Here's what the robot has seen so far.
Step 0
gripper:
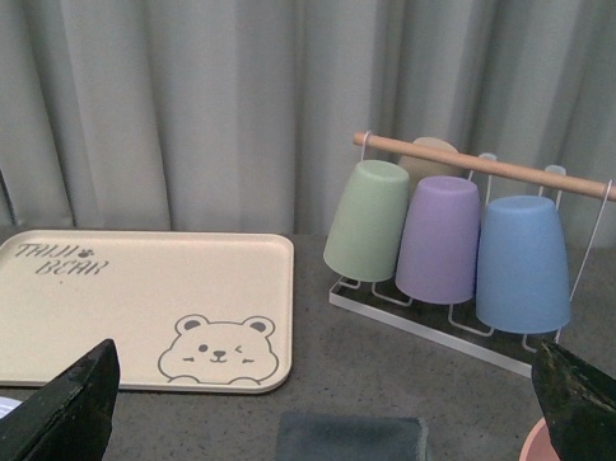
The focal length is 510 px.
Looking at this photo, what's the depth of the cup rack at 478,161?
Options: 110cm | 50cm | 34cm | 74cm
50cm
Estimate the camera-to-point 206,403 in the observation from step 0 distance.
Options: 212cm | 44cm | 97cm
44cm
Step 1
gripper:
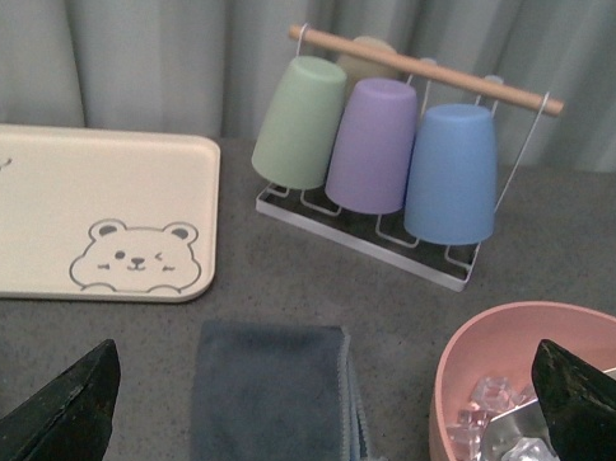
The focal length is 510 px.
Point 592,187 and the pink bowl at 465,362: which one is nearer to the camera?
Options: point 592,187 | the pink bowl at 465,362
the pink bowl at 465,362
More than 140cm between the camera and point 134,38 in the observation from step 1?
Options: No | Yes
No
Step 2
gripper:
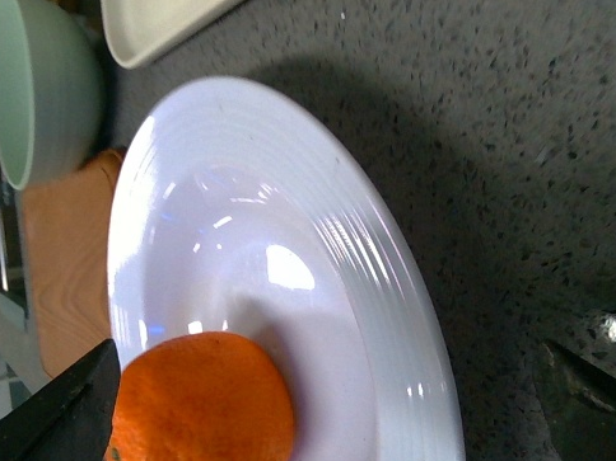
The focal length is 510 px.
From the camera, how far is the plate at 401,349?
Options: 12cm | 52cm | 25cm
12cm
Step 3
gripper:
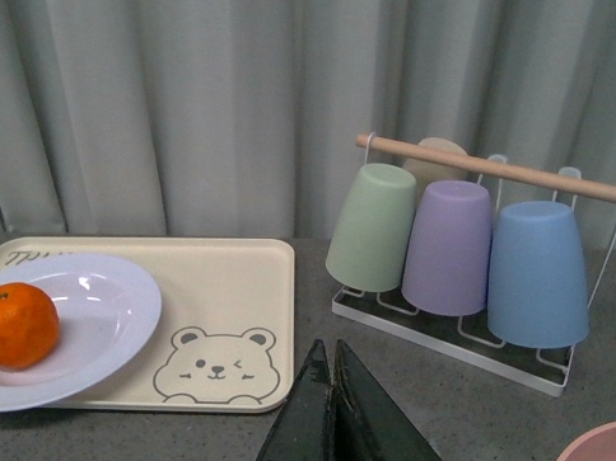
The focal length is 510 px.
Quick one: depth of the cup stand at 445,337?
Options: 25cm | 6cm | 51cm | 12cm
51cm
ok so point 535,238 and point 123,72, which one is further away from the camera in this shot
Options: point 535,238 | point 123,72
point 123,72
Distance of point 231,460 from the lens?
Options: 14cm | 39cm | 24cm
39cm
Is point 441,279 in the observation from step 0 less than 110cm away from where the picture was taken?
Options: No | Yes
Yes
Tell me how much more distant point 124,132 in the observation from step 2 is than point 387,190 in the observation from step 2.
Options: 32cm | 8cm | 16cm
16cm
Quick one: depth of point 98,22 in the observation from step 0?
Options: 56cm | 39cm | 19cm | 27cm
56cm
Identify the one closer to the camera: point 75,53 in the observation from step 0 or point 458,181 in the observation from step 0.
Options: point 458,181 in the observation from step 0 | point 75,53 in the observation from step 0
point 458,181 in the observation from step 0
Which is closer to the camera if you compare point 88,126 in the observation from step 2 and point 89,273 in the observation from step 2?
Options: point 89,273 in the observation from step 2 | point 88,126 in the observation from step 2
point 88,126 in the observation from step 2
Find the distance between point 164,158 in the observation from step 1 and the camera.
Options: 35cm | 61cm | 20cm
61cm
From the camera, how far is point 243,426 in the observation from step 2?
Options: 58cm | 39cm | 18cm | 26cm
18cm
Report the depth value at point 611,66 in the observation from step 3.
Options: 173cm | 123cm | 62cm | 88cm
62cm
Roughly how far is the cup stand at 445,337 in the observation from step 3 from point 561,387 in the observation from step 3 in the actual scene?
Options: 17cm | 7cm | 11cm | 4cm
11cm
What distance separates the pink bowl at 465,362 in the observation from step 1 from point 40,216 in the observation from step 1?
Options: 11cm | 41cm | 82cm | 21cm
41cm
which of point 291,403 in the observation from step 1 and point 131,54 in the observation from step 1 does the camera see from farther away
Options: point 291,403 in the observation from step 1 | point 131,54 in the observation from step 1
point 131,54 in the observation from step 1
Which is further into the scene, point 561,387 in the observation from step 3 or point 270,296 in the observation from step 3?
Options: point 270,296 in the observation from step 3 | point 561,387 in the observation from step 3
point 270,296 in the observation from step 3
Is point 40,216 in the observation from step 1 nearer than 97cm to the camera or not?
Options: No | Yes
Yes
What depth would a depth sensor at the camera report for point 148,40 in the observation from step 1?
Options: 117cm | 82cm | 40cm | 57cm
57cm
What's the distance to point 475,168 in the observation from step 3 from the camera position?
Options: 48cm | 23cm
48cm
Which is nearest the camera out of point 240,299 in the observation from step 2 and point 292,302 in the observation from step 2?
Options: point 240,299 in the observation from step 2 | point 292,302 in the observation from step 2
point 292,302 in the observation from step 2
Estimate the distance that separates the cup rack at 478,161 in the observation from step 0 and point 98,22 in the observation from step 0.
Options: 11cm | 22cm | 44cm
44cm
